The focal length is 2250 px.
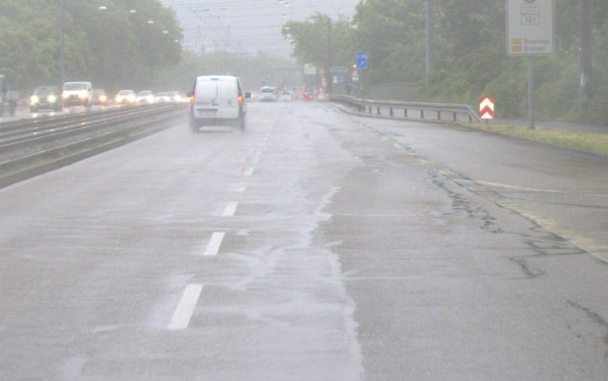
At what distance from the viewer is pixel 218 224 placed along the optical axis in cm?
2366

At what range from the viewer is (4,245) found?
20105mm

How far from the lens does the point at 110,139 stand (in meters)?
48.0

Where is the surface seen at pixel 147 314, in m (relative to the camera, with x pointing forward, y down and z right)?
(14.58, 0.79, -1.01)

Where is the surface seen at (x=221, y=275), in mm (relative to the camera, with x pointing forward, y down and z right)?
(17470, 652, -636)

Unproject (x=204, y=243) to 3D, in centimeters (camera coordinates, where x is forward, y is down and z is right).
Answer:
(2055, 48, -91)

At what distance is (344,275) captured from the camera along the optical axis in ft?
57.9

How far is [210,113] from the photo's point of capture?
7002 cm

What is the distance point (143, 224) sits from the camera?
23438 millimetres

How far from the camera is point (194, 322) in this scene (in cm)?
1412

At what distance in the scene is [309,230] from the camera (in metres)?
22.6

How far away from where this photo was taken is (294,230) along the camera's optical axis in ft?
73.8
